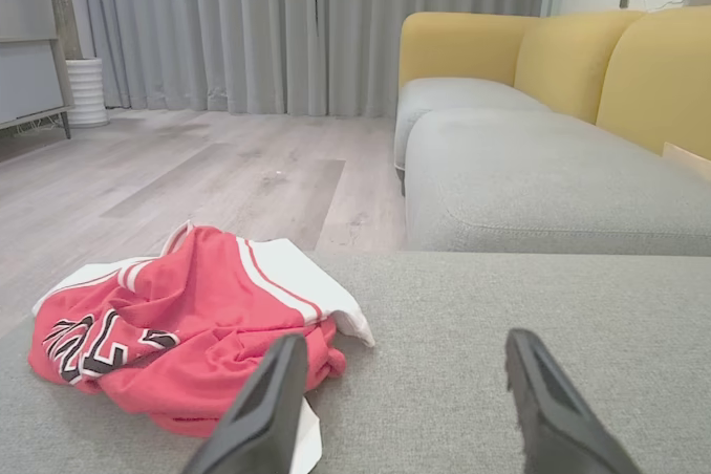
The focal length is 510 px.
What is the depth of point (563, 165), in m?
0.92
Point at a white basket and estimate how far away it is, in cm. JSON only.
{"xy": [84, 68], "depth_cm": 284.6}
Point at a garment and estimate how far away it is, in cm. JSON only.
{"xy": [168, 315], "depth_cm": 32.2}
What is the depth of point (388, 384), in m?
0.32
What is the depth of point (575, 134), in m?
1.24
